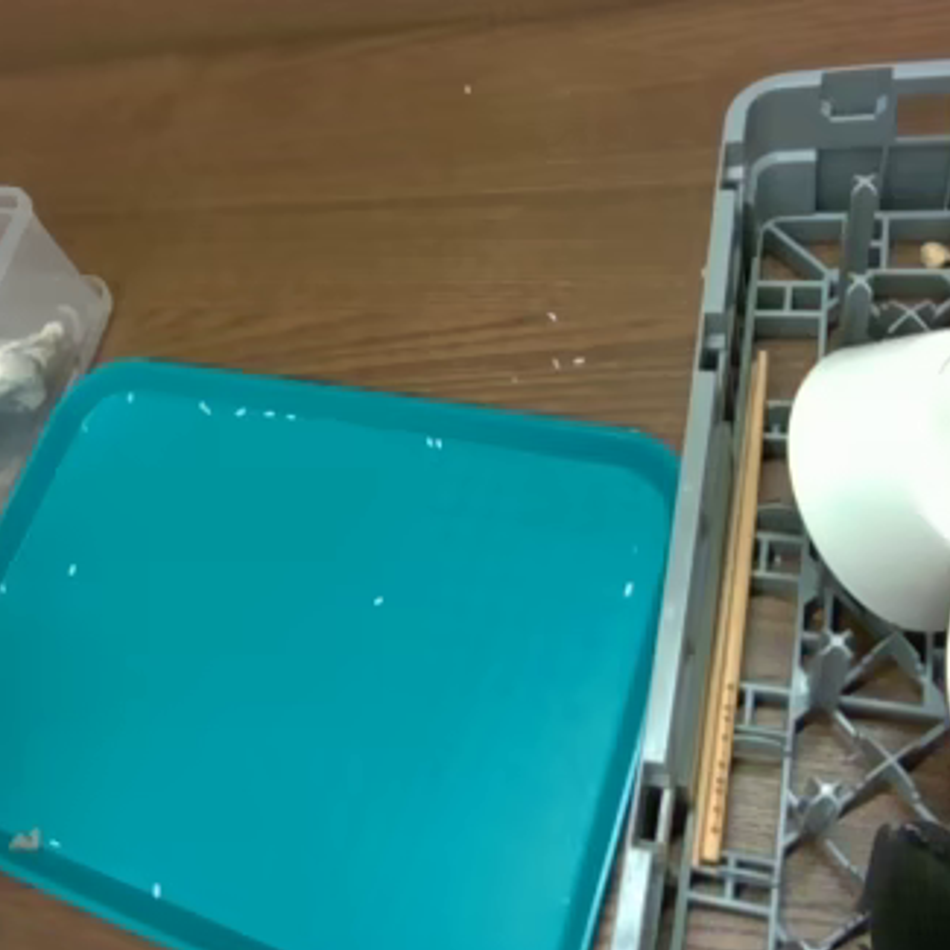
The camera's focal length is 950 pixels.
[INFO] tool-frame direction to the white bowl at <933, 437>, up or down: down
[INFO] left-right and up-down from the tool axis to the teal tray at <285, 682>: left: 7 cm and down: 21 cm
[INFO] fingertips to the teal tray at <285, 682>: 41 cm
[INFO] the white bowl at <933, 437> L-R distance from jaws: right: 17 cm
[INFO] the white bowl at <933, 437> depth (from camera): 32 cm
